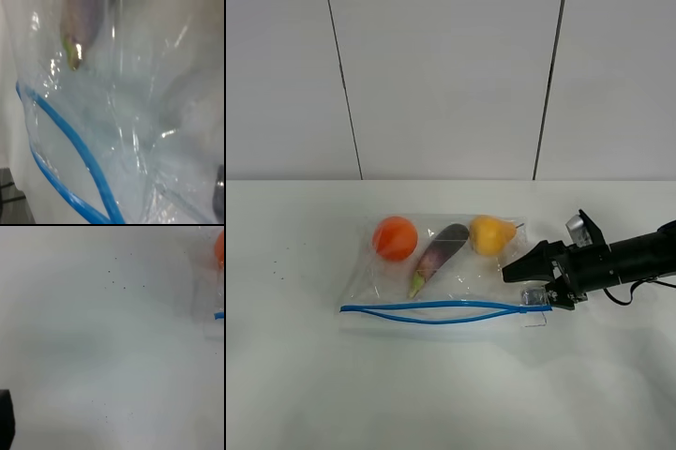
(1) Estimate depth: the point at (79,186).
a: 3.1 inches
b: 11.3 inches
c: 1.6 inches
d: 5.9 inches
Solution: b
(2) Report the depth value at the point at (2,163).
a: 57.9 inches
b: 499.2 inches
c: 118.7 inches
d: 243.4 inches
Solution: a
(3) Which is closer to the camera if you compare the point at (3,102) and the point at (199,28)?
a: the point at (199,28)
b: the point at (3,102)
Solution: a
(4) Say the depth of the point at (207,29).
a: 6.3 inches
b: 9.6 inches
Solution: a
(5) i need the depth for the point at (2,164)
a: 233.6 inches
b: 58.1 inches
c: 116.5 inches
d: 468.6 inches
Solution: b
(6) How far into the scene is the point at (221,32), counting from the camera?
a: 4.1 inches
b: 6.0 inches
c: 2.8 inches
d: 1.9 inches
Solution: b
